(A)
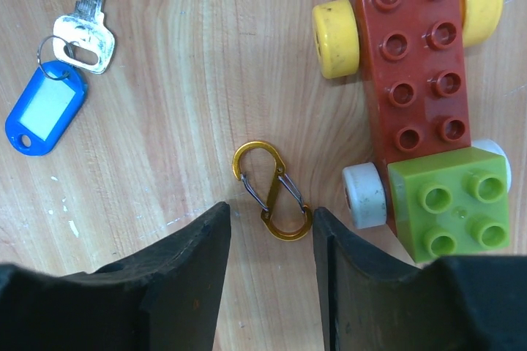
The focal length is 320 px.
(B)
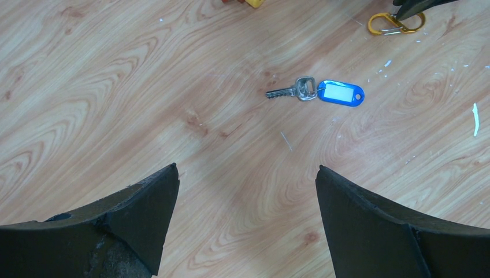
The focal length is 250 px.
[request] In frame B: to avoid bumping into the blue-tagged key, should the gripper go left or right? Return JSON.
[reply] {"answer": "left"}
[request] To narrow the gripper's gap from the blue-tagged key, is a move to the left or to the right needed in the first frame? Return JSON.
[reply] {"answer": "left"}
